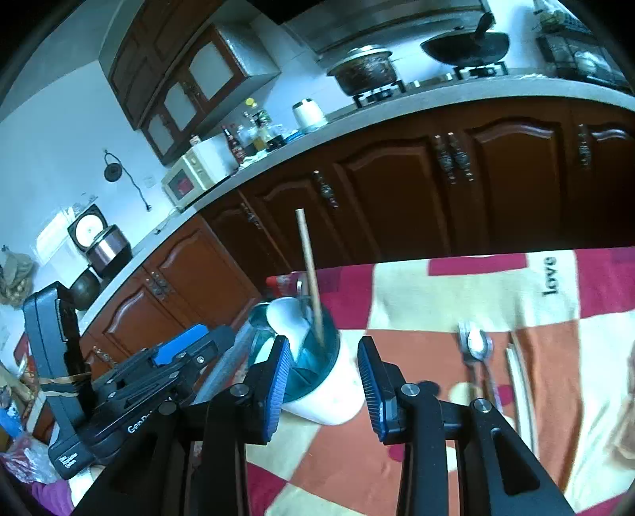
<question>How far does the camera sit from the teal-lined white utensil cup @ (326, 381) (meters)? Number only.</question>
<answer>0.219</answer>
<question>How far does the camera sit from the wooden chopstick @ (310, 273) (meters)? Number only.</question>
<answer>0.250</answer>
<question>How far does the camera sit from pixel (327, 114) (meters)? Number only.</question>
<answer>1.046</answer>
